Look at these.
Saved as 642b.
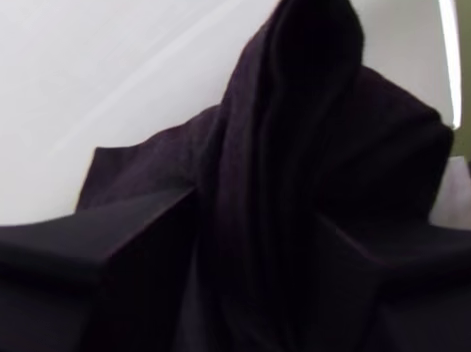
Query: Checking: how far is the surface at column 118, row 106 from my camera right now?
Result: ~378 millimeters
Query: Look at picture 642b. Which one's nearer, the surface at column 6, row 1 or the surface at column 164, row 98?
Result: the surface at column 6, row 1
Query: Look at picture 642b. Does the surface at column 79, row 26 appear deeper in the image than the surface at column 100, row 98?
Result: no
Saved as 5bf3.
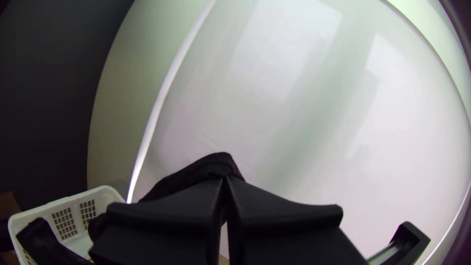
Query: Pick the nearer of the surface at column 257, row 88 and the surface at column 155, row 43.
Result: the surface at column 257, row 88
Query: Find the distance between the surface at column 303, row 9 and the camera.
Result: ~399 millimeters
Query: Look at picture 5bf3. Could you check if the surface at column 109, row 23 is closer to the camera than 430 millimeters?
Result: no
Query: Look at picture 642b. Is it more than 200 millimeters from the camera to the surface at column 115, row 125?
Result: yes
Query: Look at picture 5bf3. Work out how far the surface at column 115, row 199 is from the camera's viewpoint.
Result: ~572 millimeters
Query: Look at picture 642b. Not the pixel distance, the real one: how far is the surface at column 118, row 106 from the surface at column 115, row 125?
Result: ~29 millimeters
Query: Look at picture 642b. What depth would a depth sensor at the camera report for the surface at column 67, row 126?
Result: ~375 millimeters
